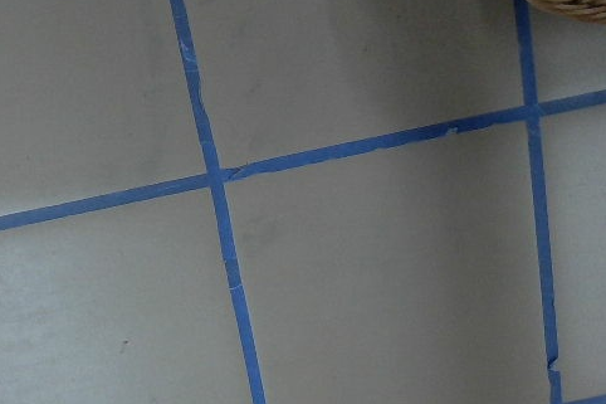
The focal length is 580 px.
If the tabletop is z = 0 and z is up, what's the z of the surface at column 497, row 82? 0.0 cm.
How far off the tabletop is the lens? 43.7 cm.
